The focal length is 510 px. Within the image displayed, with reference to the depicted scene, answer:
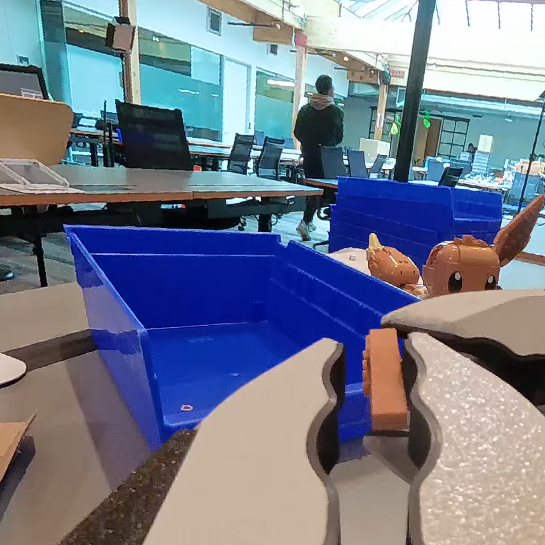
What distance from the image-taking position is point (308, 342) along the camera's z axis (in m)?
0.529

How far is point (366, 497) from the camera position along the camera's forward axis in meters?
0.301

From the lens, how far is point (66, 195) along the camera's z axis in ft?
6.410

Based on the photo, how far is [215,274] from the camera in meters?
0.583

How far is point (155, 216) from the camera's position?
7.782 feet

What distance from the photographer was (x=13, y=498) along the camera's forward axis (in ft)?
0.981
